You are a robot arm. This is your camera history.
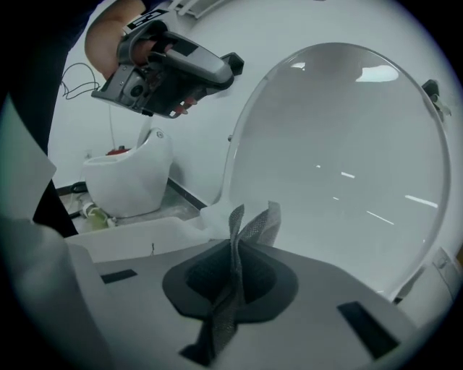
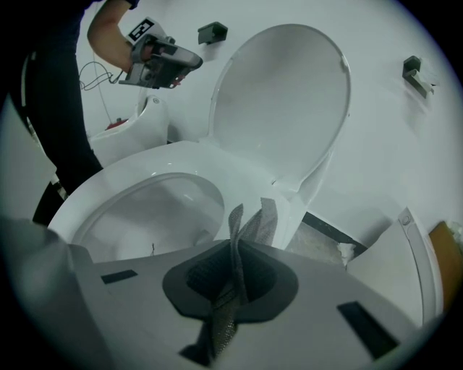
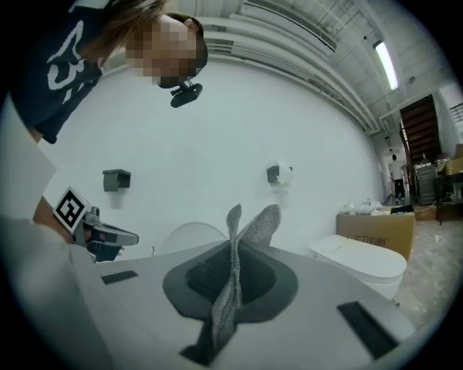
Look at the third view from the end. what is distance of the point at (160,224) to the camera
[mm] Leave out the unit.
124
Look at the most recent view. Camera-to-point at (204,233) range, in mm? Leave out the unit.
365
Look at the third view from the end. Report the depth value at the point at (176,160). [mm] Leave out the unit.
1014
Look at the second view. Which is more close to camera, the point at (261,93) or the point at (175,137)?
point at (261,93)
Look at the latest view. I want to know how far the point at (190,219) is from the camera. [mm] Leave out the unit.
666
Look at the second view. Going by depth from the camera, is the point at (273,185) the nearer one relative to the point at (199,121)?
Yep
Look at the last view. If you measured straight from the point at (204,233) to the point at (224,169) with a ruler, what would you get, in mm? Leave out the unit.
494
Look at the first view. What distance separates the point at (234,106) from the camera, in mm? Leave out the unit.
575
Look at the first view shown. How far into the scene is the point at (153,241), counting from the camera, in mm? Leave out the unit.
104
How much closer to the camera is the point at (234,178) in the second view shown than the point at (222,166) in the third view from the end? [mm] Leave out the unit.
499
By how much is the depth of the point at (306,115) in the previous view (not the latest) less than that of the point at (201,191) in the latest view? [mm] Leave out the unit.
523
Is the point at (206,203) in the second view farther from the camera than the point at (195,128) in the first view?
Nope
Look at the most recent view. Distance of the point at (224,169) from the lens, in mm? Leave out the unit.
763
